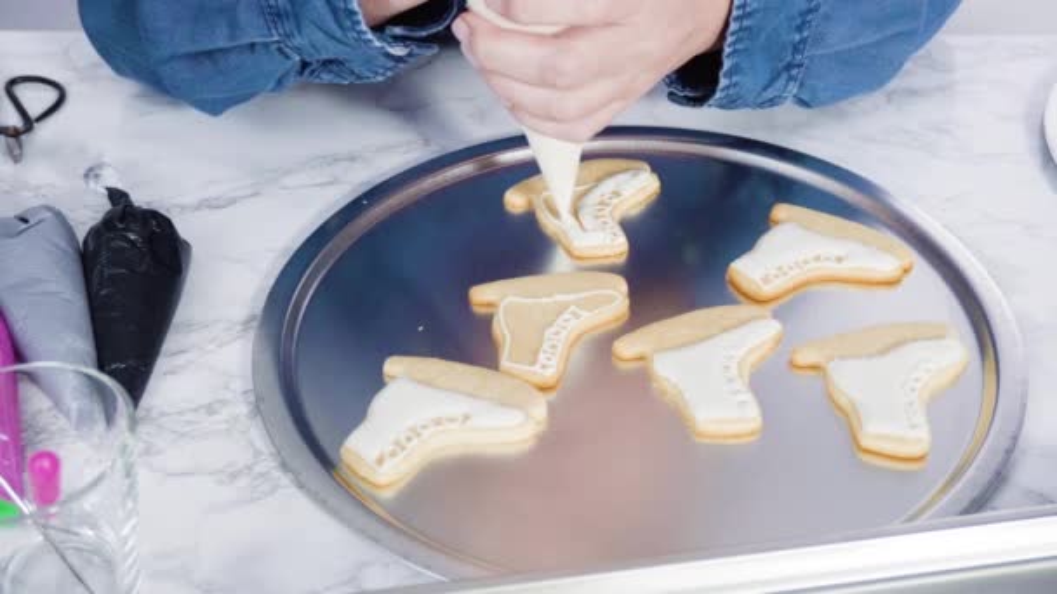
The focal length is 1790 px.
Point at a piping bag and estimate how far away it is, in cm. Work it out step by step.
Position in the image: (131, 282)
Opposite edges: (112, 169), (138, 405)
Size in pixels = √((138 - 112)² + (405 - 169)²) = 237 px
Actual size ≈ 12.6 cm
Depth = focal length · actual size / size in pixels = 1790 · 12.6 / 237 = 95.2 cm
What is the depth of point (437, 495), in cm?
86.3
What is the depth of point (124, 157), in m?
1.083
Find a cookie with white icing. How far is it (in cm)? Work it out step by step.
Position in the image: (438, 419)
Opposite edges: (341, 447), (538, 393)
Size in pixels = √((538 - 341)² + (447 - 393)²) = 204 px
Actual size ≈ 10.1 cm
Depth = focal length · actual size / size in pixels = 1790 · 10.1 / 204 = 88.6 cm
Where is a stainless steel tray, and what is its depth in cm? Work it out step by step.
Position in the image: (614, 410)
Opposite edges: (259, 353), (1021, 384)
Size in pixels = √((1021 - 259)² + (384 - 353)²) = 763 px
Actual size ≈ 39.0 cm
Depth = focal length · actual size / size in pixels = 1790 · 39.0 / 763 = 91.5 cm
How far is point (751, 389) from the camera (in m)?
0.913
